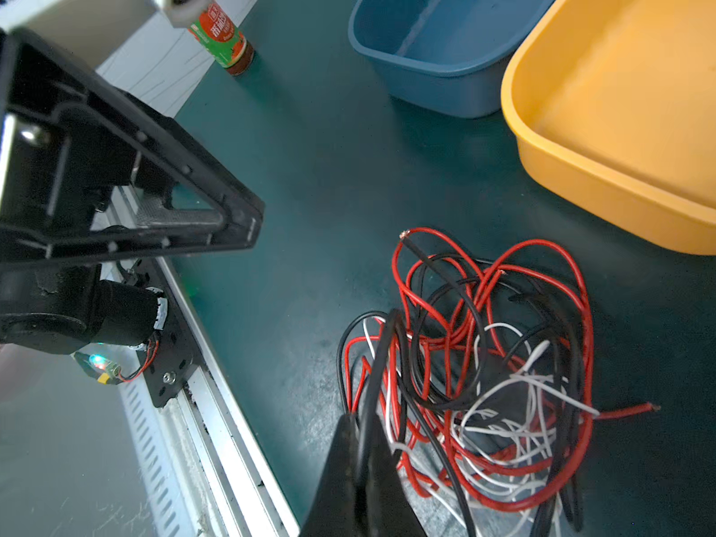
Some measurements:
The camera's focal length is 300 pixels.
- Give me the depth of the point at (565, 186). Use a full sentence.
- Seen from the camera, the point at (565, 186) lies at a depth of 0.196 metres.
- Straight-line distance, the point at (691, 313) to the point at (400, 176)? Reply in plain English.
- Straight-line distance, the point at (691, 313) to the point at (400, 176): 0.207 metres.
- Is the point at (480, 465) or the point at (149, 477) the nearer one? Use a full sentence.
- The nearer to the camera, of the point at (480, 465) and the point at (149, 477), is the point at (480, 465).
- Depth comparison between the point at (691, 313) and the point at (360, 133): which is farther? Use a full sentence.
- Seen from the camera, of the point at (691, 313) and the point at (360, 133) the further one is the point at (360, 133).
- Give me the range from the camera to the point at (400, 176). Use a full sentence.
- The point at (400, 176) lies at roughly 0.277 metres from the camera.
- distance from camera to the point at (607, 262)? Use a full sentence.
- From the viewpoint of this photo, the point at (607, 262) is 0.193 metres away.
